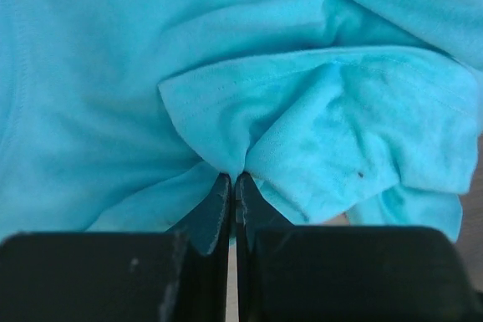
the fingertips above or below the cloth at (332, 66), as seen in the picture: below
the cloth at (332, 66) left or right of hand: right
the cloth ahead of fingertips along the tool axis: 1.7 inches
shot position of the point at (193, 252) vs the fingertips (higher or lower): lower
